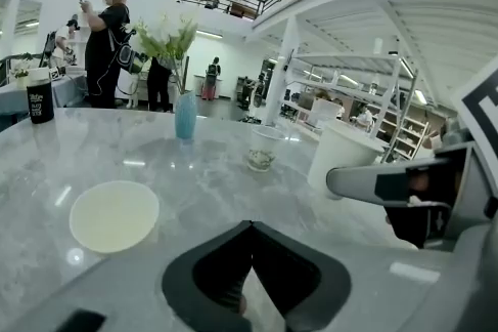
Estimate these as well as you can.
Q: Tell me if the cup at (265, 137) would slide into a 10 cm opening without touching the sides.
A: Yep.
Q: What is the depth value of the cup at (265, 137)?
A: Close to 29.9 cm.
